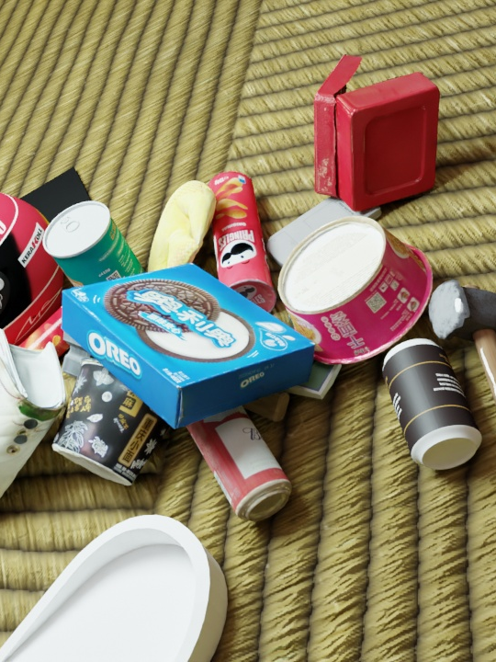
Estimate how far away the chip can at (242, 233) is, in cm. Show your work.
Edges: (235, 171), (265, 310)
Physical span across the view ≈ 19.3 cm
Span in pixels = sqrt((265 - 235)^2 + (310 - 171)^2) = 142 px
Focal length ≈ 840 px
Depth = focal length * physical span / span in pixels = 840 * 19.3 / 142 = 114.2 cm
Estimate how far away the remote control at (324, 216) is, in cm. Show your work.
Edges: (274, 260), (379, 208)
Physical span across the view ≈ 15.8 cm
Span in pixels = sqrt((379 - 274)^2 + (260 - 208)^2) = 117 px
Depth = focal length * physical span / span in pixels = 840 * 15.8 / 117 = 113.4 cm
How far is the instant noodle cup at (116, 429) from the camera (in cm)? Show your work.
Edges: (71, 373), (164, 433)
Physical span across the view ≈ 13.1 cm
Span in pixels = sqrt((164 - 71)^2 + (433 - 373)^2) = 111 px
Depth = focal length * physical span / span in pixels = 840 * 13.1 / 111 = 99.1 cm
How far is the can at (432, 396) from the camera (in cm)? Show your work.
Edges: (407, 339), (454, 467)
Physical span across the view ≈ 14.2 cm
Span in pixels = sqrt((454 - 407)^2 + (467 - 339)^2) = 136 px
Depth = focal length * physical span / span in pixels = 840 * 14.2 / 136 = 87.7 cm
